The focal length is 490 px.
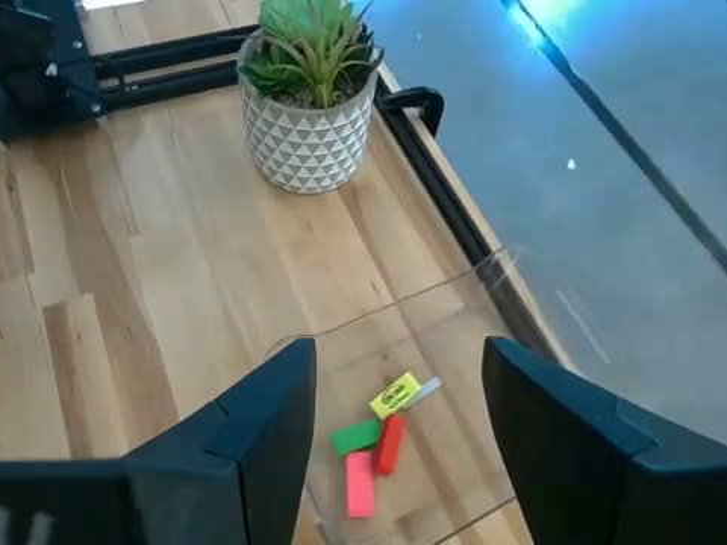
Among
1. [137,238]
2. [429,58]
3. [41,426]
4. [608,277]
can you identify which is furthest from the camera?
[429,58]

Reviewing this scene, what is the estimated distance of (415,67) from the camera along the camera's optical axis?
7.103 feet

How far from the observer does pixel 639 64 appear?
2.387m

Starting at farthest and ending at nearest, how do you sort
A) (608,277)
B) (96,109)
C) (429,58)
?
(429,58)
(608,277)
(96,109)

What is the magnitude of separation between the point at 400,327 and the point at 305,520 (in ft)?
0.635

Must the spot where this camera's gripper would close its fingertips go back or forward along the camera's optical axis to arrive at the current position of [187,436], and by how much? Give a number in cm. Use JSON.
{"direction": "back", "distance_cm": 4.7}

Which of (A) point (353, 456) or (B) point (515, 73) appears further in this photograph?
(B) point (515, 73)

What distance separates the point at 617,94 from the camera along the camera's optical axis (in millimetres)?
2259

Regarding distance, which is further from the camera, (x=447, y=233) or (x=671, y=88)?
(x=671, y=88)

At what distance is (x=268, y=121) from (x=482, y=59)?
2.076 metres

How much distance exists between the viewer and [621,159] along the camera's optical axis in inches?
81.42

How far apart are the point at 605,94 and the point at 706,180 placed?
22.64 inches

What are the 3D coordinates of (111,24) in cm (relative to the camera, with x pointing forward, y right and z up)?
(63.0, -32.7, 32.1)

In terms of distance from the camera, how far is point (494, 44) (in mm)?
2314

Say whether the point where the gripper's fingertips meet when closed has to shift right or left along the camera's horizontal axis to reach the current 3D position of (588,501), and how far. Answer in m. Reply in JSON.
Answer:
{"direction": "right", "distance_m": 0.021}

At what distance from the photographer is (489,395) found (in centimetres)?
10.2

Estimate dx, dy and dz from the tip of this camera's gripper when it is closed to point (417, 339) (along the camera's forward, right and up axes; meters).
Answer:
(0.379, 0.043, -0.048)

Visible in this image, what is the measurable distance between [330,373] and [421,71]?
1978mm

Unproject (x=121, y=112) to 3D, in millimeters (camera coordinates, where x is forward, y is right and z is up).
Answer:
(571, -283, 187)

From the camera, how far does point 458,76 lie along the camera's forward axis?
2.174m

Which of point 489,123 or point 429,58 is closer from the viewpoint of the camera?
point 489,123

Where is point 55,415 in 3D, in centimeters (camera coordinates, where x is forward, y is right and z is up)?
(41.0, -26.1, -12.1)

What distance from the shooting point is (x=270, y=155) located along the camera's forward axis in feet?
1.635

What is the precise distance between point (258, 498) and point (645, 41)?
3052mm

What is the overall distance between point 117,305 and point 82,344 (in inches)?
1.80

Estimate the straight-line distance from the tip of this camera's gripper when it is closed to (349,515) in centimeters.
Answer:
34.4

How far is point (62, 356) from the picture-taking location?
0.433 m
